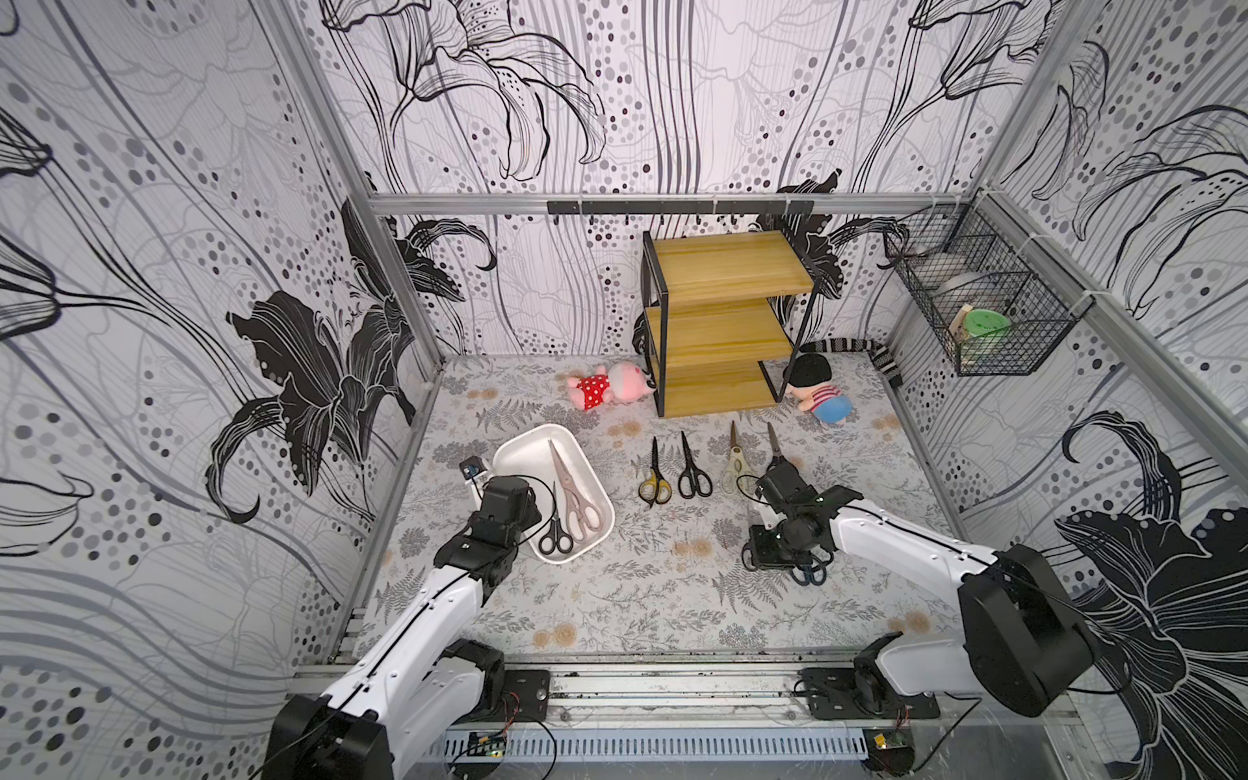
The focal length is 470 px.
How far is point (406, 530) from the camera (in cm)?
94.6
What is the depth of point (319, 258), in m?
0.821
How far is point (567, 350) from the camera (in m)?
1.261
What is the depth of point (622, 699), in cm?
76.5
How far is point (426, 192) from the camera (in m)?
0.931
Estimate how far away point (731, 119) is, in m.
0.844
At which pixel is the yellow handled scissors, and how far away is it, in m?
(657, 490), 0.980 m
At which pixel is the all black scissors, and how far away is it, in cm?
(693, 480), 100.1 cm
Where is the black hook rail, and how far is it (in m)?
(553, 208), 0.925 m
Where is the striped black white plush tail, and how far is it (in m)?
(884, 357), 1.228 m
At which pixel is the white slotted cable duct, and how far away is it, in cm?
(569, 743), 71.9 cm
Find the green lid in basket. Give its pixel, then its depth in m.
(977, 322), 0.812 m
